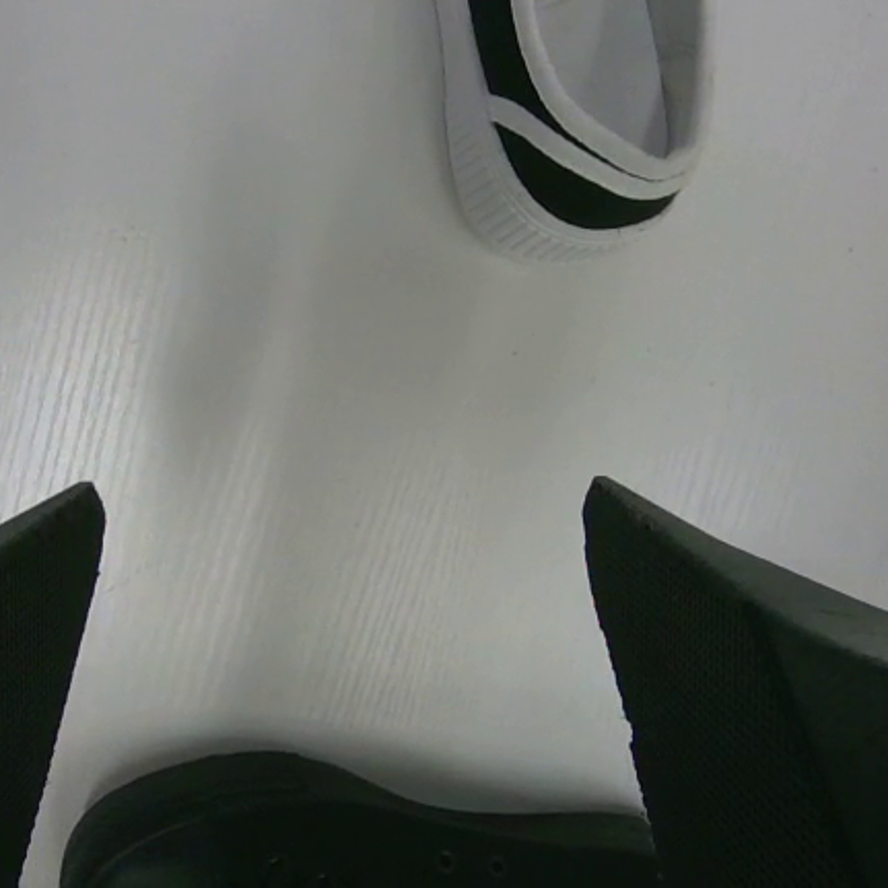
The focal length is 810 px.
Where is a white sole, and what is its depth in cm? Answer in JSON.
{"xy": [501, 209], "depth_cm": 27.1}
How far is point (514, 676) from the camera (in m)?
0.324
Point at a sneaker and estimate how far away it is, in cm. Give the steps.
Position in the image: (569, 1)
Endpoints: (446, 82), (707, 63)
Span in pixels = √((707 − 446)² + (82 − 63)²) = 262 px
Actual span ≈ 8.3 cm
Depth = focal length × actual span / span in pixels = 810 × 8.3 / 262 = 25.7 cm
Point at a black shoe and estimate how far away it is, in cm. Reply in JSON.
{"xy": [266, 821], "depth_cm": 27.9}
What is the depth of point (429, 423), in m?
0.308
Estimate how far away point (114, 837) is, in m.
0.271
